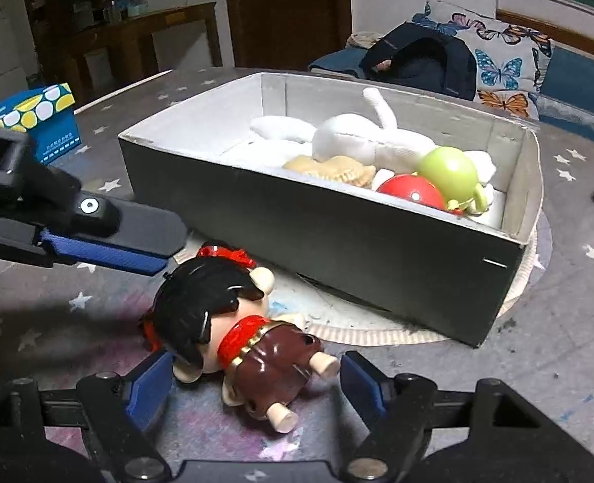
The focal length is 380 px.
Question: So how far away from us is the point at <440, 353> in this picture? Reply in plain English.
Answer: The camera sees the point at <440, 353> at a depth of 18.8 cm.

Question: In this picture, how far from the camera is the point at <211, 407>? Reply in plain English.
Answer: The point at <211, 407> sits 16.8 cm from the camera.

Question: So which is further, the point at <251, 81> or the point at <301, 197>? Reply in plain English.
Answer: Looking at the point at <251, 81> and the point at <301, 197>, the one further back is the point at <251, 81>.

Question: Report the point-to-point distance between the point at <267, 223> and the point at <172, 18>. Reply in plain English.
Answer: A straight line from the point at <267, 223> to the point at <172, 18> would be 233.9 cm long.

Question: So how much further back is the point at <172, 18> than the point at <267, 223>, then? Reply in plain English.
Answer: The point at <172, 18> is farther from the camera than the point at <267, 223> by 174.9 cm.

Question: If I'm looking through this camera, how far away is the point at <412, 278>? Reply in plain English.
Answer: The depth of the point at <412, 278> is 18.8 cm.

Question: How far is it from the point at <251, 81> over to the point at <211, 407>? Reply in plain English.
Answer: The Euclidean distance from the point at <251, 81> to the point at <211, 407> measures 32.4 cm.

